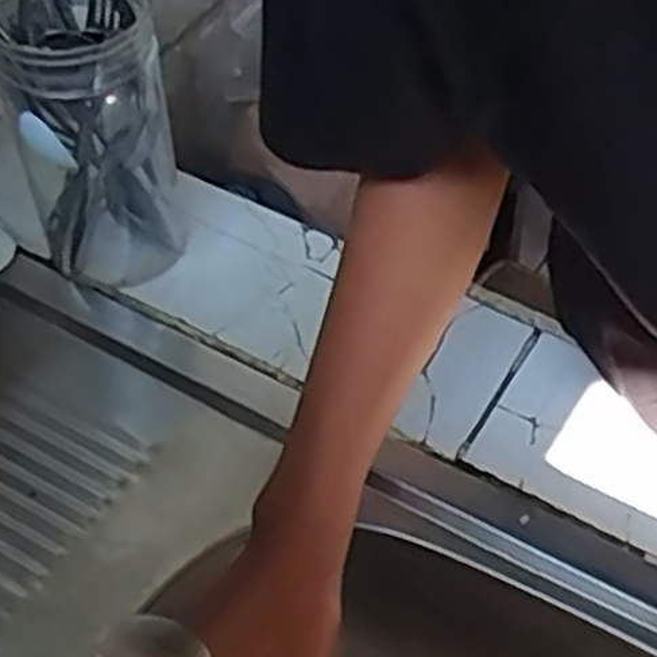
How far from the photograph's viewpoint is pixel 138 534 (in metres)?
0.512

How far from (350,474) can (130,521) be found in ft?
0.478

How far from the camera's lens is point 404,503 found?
522 millimetres

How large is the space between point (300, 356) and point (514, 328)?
14.0 cm

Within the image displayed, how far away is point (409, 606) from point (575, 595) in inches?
5.01

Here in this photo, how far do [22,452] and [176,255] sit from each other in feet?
0.552

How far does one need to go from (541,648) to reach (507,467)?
5.18 inches

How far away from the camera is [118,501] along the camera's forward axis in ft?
1.730

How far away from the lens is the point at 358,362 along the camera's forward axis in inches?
17.96

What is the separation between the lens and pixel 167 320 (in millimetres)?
603

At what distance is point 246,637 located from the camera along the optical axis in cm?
39.5

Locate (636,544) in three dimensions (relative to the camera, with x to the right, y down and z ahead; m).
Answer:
(0.169, 0.119, 0.508)

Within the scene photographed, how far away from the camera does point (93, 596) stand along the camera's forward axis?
48.5 cm

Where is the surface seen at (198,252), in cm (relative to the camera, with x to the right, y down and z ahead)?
(-8.6, -4.8, 64.2)

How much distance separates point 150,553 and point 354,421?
0.145 m

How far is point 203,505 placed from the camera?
1.724ft

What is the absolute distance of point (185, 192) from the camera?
2.075ft

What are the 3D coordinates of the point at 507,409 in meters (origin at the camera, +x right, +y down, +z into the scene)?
(0.108, 0.050, 0.565)
